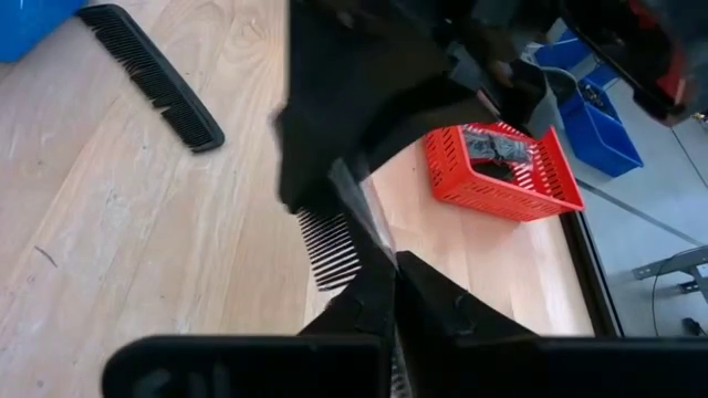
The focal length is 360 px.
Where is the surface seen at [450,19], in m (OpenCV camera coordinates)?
(0.024, -0.046, 0.090)

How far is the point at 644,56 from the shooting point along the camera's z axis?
8.2cm

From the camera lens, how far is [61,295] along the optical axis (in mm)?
159

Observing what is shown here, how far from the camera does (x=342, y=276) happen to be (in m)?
0.116

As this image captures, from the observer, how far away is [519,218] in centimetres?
35.6

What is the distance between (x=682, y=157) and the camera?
4029 millimetres

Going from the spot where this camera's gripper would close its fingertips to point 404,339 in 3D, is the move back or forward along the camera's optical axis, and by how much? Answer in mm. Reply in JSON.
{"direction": "back", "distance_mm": 23}

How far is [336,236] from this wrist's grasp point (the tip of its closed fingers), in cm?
2.1

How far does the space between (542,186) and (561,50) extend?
121.30 inches

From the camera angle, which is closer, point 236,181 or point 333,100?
point 333,100

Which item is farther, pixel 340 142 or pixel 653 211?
pixel 653 211

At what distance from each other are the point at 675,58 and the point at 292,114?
101mm

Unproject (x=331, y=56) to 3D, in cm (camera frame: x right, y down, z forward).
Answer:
(-0.7, -4.2, 10.5)

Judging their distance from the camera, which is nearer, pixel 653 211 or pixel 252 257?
pixel 252 257

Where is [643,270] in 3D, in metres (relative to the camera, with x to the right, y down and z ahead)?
(1.822, 0.442, 2.246)

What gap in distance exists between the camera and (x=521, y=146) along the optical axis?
38.3cm

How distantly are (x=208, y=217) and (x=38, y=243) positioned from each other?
76 millimetres

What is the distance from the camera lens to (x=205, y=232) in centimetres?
20.4

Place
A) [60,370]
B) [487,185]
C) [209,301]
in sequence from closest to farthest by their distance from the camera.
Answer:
[60,370], [209,301], [487,185]

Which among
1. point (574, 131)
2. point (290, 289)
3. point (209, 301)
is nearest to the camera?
point (209, 301)

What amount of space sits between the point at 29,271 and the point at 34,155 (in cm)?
6.1

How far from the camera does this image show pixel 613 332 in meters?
0.337

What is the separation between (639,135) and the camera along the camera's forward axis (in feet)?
11.883

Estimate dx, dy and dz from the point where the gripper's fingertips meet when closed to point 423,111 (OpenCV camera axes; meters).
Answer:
(0.012, -0.048, 0.010)

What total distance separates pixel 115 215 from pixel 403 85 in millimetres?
166

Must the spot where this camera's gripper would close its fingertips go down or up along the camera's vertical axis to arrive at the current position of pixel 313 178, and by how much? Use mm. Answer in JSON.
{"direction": "up", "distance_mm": 26}

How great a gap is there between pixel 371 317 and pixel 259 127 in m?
0.220
